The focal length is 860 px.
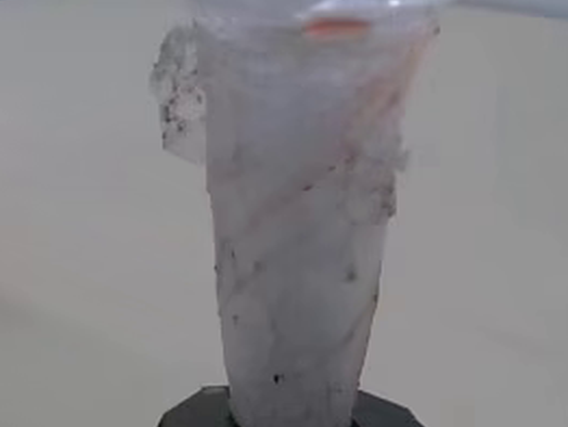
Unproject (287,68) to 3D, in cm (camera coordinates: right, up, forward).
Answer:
(0.0, 1.0, 6.1)

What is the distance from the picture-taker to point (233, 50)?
0.202 feet

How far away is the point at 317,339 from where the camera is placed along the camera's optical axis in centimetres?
6.9

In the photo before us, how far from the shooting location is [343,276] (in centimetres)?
6.8

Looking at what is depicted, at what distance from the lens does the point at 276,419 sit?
7.3cm

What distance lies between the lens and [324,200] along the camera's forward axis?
6.5 cm

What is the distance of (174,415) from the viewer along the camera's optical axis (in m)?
0.081

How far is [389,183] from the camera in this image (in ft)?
0.222

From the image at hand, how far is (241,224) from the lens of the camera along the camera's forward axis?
0.217ft

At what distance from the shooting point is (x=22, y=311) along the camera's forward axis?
24.7 cm

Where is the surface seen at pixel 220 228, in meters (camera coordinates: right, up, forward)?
(-0.005, -0.001, 0.068)
